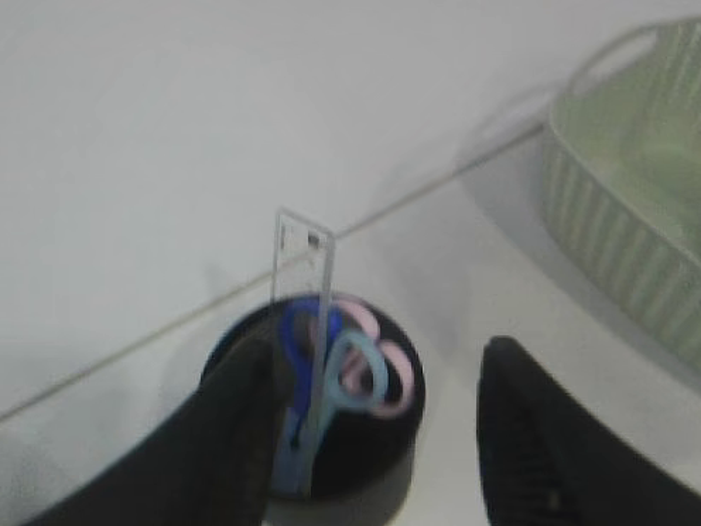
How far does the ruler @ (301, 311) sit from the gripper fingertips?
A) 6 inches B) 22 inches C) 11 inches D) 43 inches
A
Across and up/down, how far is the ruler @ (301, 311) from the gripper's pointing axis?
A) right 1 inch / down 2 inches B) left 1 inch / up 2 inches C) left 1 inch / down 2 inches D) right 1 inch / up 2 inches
C
